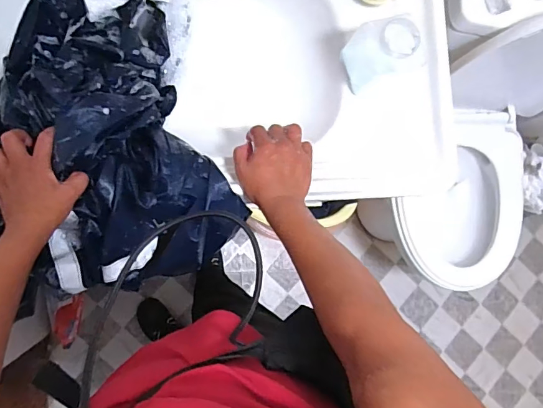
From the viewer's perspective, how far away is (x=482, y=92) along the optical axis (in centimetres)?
109.5

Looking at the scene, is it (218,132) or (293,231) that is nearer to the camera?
(293,231)

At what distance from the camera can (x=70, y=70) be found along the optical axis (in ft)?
1.781

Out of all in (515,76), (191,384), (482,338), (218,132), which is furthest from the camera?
(482,338)

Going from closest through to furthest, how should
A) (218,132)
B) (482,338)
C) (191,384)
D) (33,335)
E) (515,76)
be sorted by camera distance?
(191,384), (218,132), (515,76), (33,335), (482,338)

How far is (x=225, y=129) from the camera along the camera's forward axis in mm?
719

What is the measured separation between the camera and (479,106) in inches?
44.31

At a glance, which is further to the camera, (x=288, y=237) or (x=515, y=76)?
(x=515, y=76)

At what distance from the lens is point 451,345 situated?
155.5cm

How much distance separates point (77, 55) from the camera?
581mm

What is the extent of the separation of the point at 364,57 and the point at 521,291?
136.2 cm

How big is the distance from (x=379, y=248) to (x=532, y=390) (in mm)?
772

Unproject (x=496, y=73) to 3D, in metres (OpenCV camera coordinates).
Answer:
(0.518, -0.304, 1.045)

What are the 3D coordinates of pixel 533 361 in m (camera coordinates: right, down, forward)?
(0.925, 0.557, 1.631)

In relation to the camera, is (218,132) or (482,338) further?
(482,338)

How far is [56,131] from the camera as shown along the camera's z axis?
488 millimetres

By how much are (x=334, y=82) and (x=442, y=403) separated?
507mm

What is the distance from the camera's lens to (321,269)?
1.410ft

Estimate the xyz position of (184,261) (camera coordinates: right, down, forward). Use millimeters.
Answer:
(-117, 75, 570)

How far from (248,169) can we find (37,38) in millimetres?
386

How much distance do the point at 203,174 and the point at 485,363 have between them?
1443 millimetres

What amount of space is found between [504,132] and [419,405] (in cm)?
104.6

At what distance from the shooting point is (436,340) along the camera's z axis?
1.539 meters
